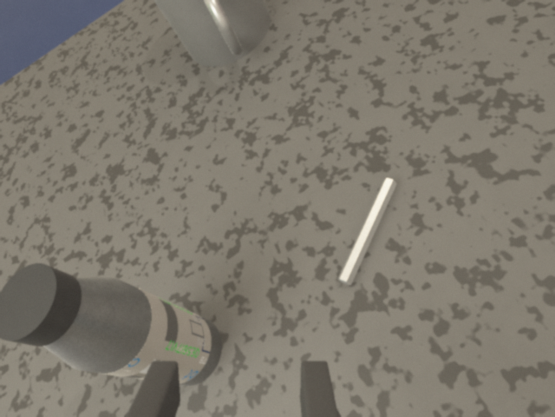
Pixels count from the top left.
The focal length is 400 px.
Q: Quick one: lateral offset from the jaws to the spot at pixel (x=179, y=213) in centimeters?
A: left 6.6 cm
Q: Quick check: fingertips to the driver bit at (x=367, y=232), along the approach axis, how far in centimeters?
A: 13.6 cm
Q: How far sideways, vertically and forward or back is the spot at pixel (x=187, y=405) from the tool tip in centimeters?
A: left 4.4 cm, down 10.0 cm, forward 10.7 cm
Q: how far is the driver bit at (x=367, y=232) off the gripper line vertically in the hand cam
(in centimeters)
A: up 0.1 cm
Q: Shift needed to aim at the spot at pixel (x=522, y=41), excluding any forward motion in centimeters?
A: right 18.7 cm, up 12.2 cm
Q: How far do the fingertips need to slide left or right to match up with the bottle at (x=106, y=325) in centimeters?
A: left 6.1 cm
Q: Which direction and how far sideways to align the fingertips with the driver bit at (x=367, y=232) in centimeters?
A: right 6.8 cm
